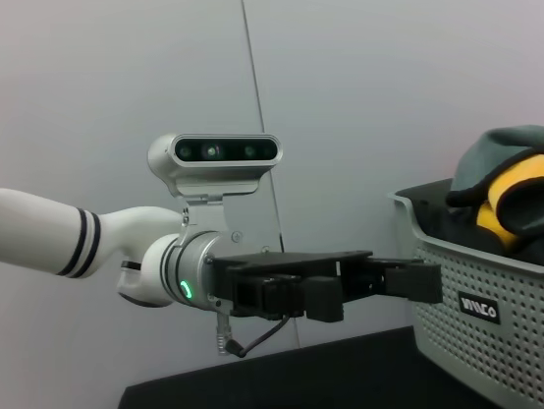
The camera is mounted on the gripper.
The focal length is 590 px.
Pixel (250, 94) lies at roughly 69.5 centimetres from the camera.
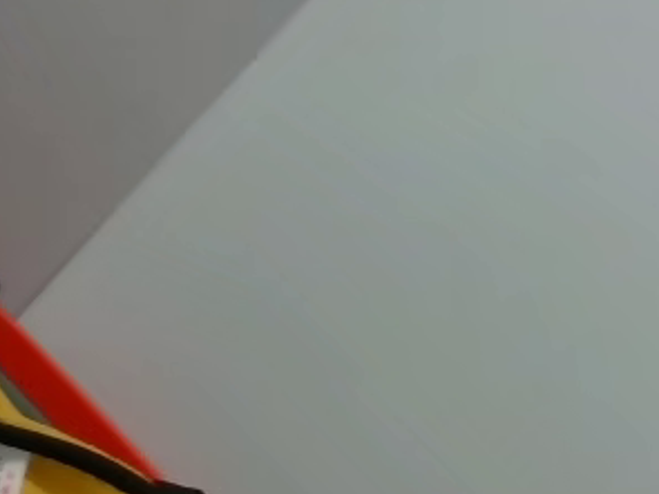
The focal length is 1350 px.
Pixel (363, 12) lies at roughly 78.6 centimetres from the camera.
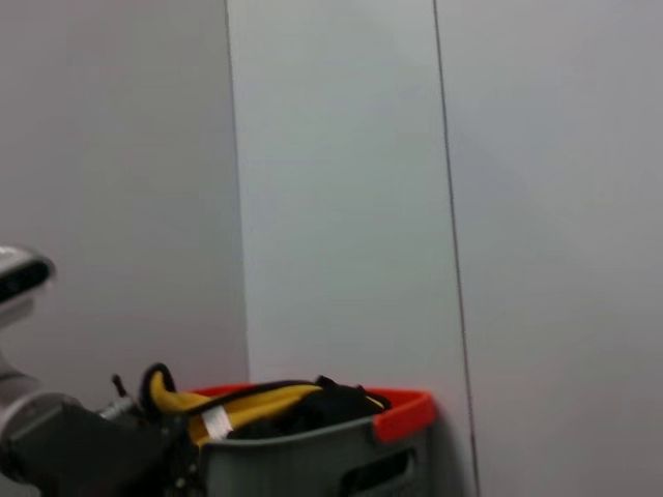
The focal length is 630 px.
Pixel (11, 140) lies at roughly 74.4 centimetres from the camera.
